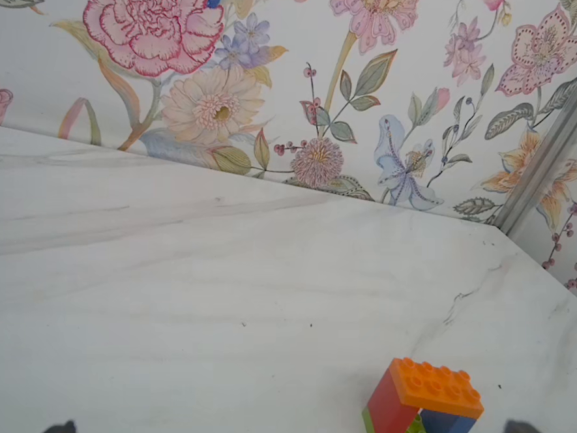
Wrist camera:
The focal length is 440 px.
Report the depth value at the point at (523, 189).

89.2 cm

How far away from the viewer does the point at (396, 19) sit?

63.0 cm

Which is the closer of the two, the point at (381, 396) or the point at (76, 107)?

The point at (381, 396)

